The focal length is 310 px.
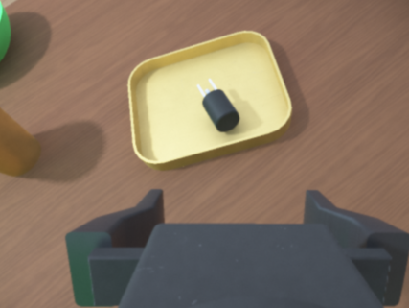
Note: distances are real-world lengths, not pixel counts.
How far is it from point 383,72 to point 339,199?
0.139m

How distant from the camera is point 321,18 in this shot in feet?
1.103

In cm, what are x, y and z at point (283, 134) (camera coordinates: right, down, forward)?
(7.4, -1.8, 28.5)

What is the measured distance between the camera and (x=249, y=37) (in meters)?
0.334

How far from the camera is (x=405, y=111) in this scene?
26.5cm

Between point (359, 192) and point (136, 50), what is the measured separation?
11.64 inches

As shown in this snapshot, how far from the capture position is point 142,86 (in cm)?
35.1

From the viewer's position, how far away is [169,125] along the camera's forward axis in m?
0.318

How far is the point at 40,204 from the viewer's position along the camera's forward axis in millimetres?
318

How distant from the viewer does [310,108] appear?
0.952 ft

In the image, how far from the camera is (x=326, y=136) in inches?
10.78

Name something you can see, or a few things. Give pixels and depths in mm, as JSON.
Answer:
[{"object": "tray", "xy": [182, 113], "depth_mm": 321}, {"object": "charger", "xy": [220, 108], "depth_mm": 277}]

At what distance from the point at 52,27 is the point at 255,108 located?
1.043ft

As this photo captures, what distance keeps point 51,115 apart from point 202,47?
0.624 ft

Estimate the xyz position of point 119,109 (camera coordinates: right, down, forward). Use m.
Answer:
(-0.093, -0.048, 0.348)
